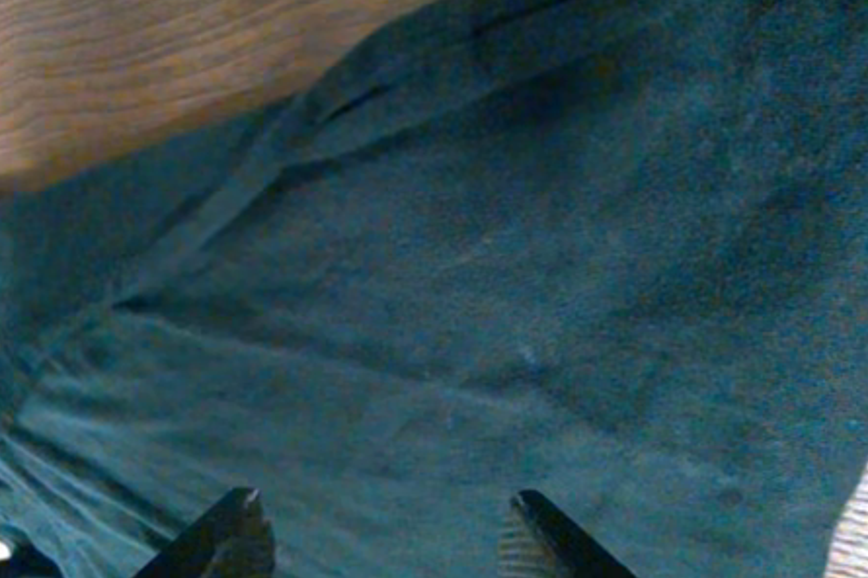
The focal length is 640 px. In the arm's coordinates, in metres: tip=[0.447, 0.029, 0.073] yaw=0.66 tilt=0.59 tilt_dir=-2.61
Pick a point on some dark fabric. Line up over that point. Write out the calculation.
Dark fabric: at (537, 264)
Spot straight below the gripper: (563, 339)
Offset right in the picture ≈ -0.009 m
Offset up in the picture ≈ 0.018 m
Picture right, in the arm's axes = (cos(yaw), sin(yaw)) = (cos(0.66), sin(0.66)) = (0.790, 0.613)
Picture up, in the arm's axes = (-sin(yaw), cos(yaw)) = (-0.613, 0.790)
Move = offset right × picture right + offset up × picture up = -0.009 × (0.790, 0.613) + 0.018 × (-0.613, 0.790) = (-0.018, 0.009) m
New position = tip + move = (0.447, 0.029) + (-0.018, 0.009) = (0.429, 0.038) m
Distance to move = √((-0.018)² + 0.009²) = 0.02012 m
Lined up before the move (within 0.02 m)? 0.02012 ≥ 0.02, so no
